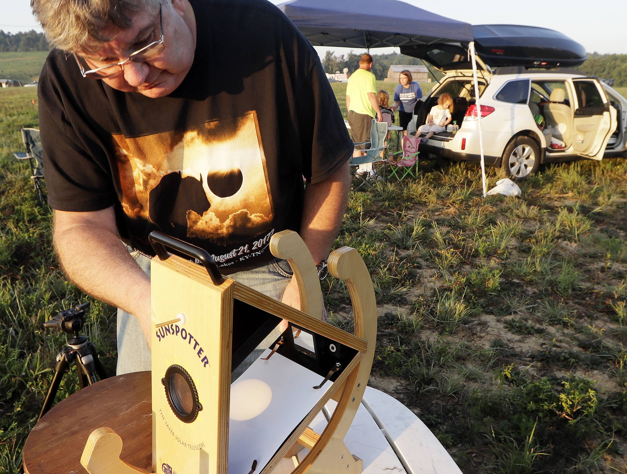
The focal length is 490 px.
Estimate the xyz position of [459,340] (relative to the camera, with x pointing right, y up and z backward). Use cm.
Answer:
(103, -74, -344)

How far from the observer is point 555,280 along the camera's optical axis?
13.8 feet

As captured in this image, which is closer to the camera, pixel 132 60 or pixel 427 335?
pixel 132 60

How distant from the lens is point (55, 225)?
1.71 m

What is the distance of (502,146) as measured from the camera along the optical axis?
300 inches

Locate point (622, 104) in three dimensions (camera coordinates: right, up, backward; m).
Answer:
(5.40, 2.31, -8.47)

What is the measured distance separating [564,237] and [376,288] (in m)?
2.65

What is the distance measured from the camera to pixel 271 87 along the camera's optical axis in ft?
5.41

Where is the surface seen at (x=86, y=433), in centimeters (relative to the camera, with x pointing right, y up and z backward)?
(-63, -55, -136)

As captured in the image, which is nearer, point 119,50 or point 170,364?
point 170,364

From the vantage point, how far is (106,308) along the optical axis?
367 cm

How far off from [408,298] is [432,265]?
77cm

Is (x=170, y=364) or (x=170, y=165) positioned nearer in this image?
(x=170, y=364)

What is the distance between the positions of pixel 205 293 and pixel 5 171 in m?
8.28

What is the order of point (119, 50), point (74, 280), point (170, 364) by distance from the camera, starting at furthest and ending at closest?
point (74, 280)
point (119, 50)
point (170, 364)

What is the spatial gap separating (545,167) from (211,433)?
30.3 feet

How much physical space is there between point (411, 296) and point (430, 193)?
128 inches

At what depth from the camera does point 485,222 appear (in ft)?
19.5

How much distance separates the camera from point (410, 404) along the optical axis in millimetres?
2793

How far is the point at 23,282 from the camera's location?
4157 millimetres

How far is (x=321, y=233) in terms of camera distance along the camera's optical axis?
1.87 metres

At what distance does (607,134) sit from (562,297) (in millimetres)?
5220

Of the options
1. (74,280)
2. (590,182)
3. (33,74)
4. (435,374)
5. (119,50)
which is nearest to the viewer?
(119,50)
